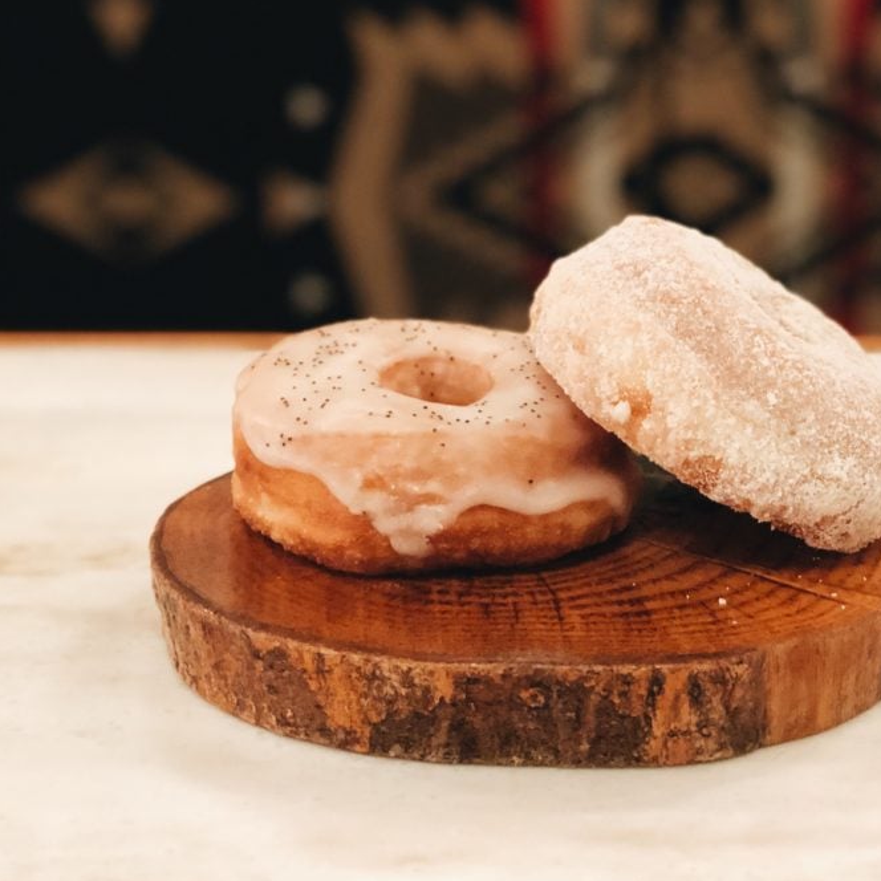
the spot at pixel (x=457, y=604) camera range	490 mm
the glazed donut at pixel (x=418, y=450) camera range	501 mm
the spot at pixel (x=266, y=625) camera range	476 mm
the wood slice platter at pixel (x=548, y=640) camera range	469 mm
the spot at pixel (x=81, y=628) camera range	528 mm
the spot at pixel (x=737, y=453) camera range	492 mm
